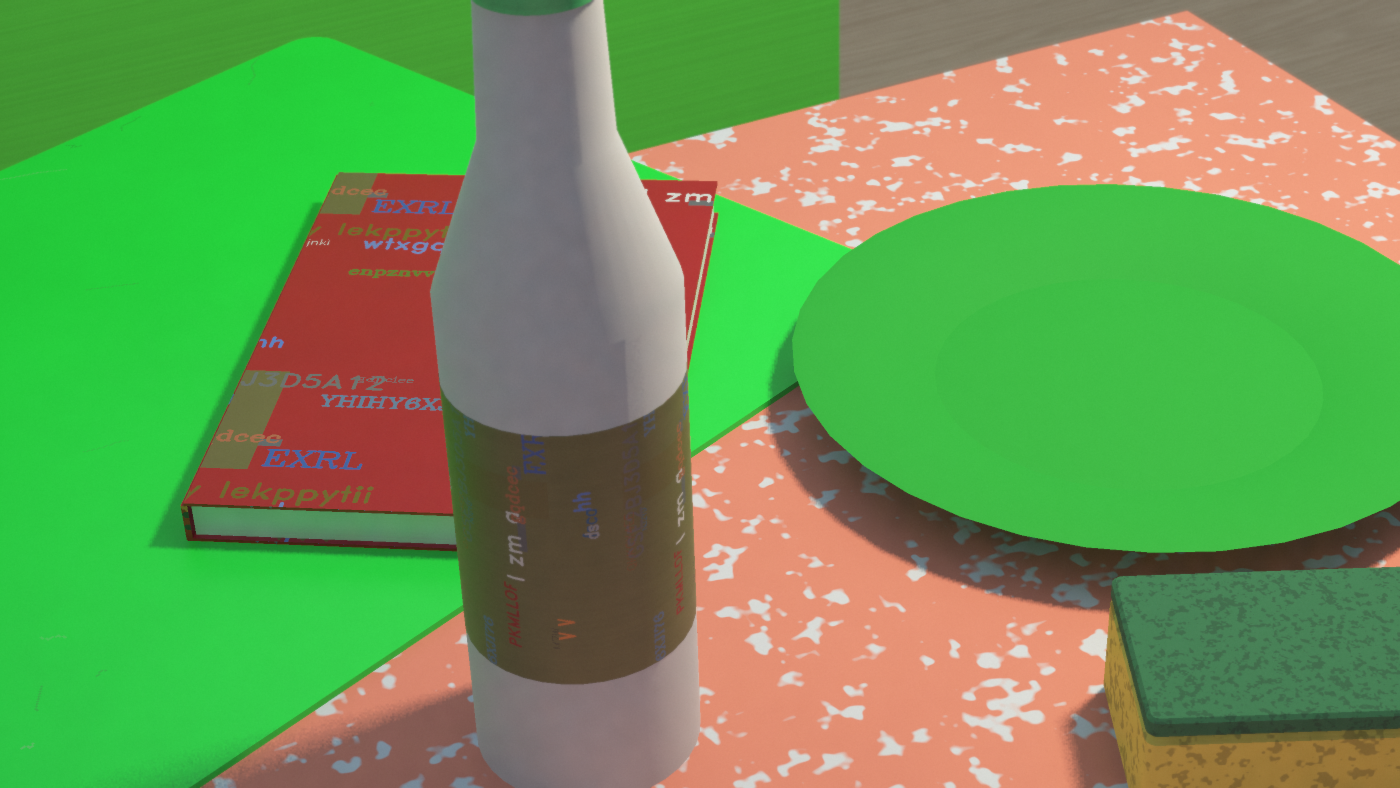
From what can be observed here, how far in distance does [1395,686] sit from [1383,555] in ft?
0.363

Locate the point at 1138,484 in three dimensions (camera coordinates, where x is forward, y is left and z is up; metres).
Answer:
(0.720, -0.131, -0.027)

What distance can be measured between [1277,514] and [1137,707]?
0.114 metres

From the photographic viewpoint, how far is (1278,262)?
0.811 m

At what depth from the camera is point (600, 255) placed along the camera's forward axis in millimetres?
543

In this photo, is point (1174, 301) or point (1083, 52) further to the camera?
point (1083, 52)

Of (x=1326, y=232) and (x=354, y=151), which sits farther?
(x=354, y=151)

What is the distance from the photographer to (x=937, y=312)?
0.799 m

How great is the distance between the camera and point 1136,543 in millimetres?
678

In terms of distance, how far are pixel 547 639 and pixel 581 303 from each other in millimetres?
95

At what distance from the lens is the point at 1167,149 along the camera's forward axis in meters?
0.908

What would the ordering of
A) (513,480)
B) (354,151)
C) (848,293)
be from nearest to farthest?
(513,480), (848,293), (354,151)

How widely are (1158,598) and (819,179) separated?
1.018 feet

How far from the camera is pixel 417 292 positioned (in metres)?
0.805

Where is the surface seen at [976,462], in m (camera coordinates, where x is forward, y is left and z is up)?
(0.724, -0.083, -0.021)

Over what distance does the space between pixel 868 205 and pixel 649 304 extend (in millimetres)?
337

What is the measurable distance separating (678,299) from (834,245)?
0.294 m

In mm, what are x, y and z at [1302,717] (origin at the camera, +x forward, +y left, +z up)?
(587, -146, -79)

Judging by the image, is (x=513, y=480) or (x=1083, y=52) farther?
(x=1083, y=52)

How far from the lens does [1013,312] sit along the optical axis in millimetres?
803

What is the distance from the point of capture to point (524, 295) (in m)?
0.543

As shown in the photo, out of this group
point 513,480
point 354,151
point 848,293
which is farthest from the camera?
point 354,151

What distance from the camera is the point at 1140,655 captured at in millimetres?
607
